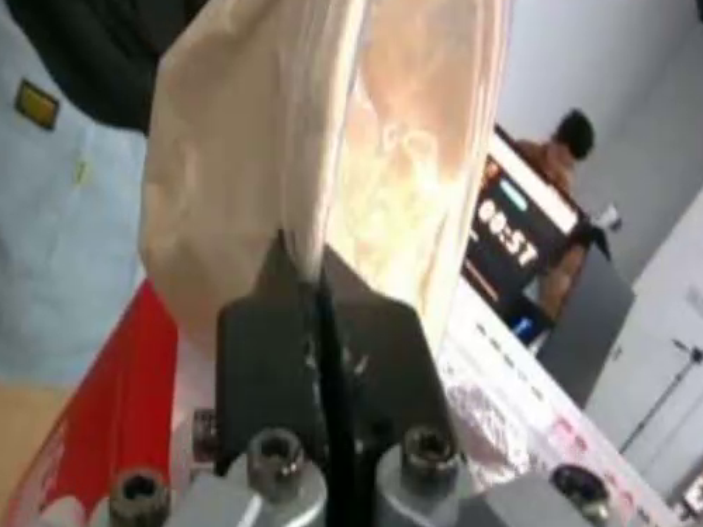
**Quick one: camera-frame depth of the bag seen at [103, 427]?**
Around 222 mm.

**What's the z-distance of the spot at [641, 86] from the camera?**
Around 5464 mm.

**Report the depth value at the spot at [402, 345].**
Around 120 mm.

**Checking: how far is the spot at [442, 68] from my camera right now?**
Around 224 mm.

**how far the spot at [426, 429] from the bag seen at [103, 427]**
Around 156 mm.

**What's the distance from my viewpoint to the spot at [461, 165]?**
Around 240 mm.

